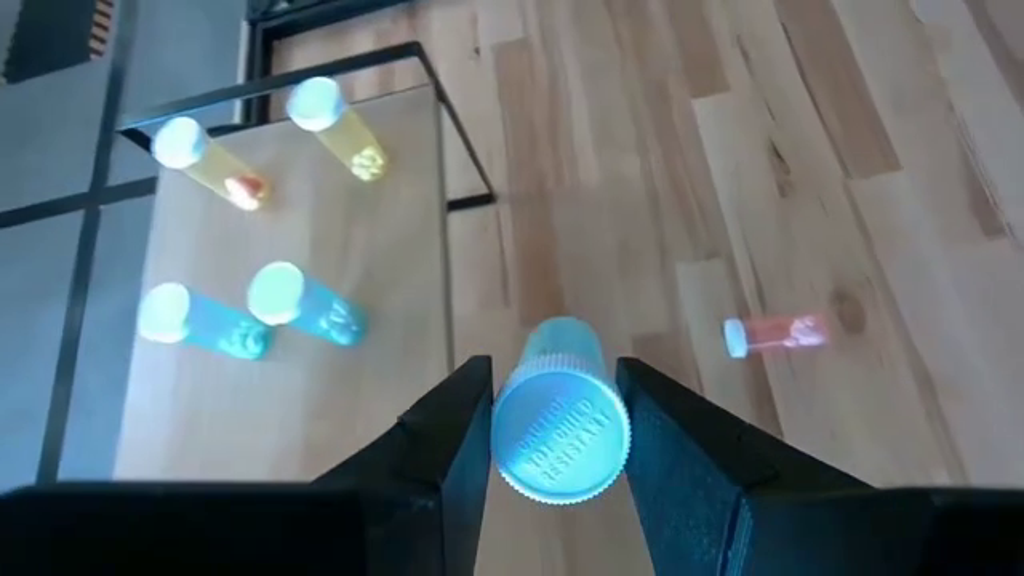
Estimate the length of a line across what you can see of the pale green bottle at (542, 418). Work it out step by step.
Physical span: about 2.3 cm
Endpoints: (491, 438), (617, 390)
Span in pixels = sqrt((617 - 491)^2 + (438 - 390)^2) = 135 px
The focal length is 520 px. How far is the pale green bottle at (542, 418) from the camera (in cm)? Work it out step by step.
Depth = focal length * physical span / span in pixels = 520 * 2.3 / 135 = 8.9 cm
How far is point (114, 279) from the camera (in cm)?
166.4
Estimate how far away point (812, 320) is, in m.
0.358
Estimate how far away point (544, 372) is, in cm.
8.6
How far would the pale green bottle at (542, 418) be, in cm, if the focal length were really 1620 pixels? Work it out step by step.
Depth = focal length * physical span / span in pixels = 1620 * 2.3 / 135 = 27.6 cm
